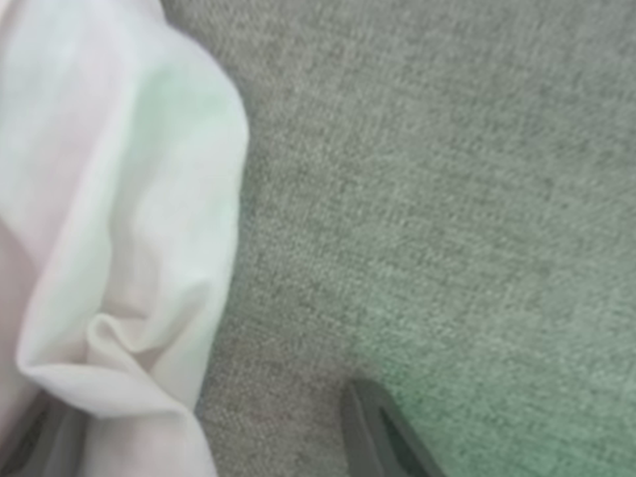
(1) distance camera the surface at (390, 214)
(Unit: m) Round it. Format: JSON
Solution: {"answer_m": 0.10}
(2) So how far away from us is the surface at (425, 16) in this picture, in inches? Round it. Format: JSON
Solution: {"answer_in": 4}
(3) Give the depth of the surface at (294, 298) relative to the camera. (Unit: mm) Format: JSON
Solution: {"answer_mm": 94}
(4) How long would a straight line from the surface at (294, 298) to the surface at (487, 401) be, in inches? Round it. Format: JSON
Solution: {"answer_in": 1}
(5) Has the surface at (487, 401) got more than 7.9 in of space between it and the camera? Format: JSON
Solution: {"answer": false}
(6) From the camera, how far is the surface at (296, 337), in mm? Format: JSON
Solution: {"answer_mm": 93}
